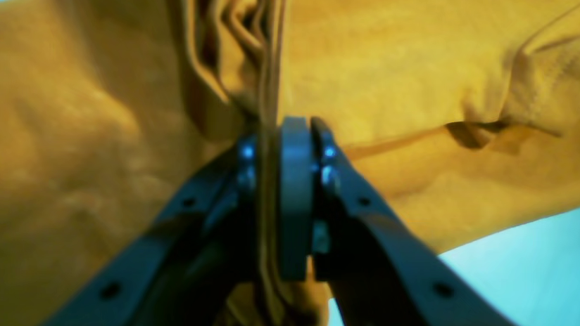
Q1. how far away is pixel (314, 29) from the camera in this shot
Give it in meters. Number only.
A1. 0.175

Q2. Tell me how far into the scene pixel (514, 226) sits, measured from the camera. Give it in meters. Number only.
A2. 0.200

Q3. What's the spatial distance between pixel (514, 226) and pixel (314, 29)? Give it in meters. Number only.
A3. 0.143

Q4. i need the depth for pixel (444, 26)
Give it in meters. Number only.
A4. 0.187

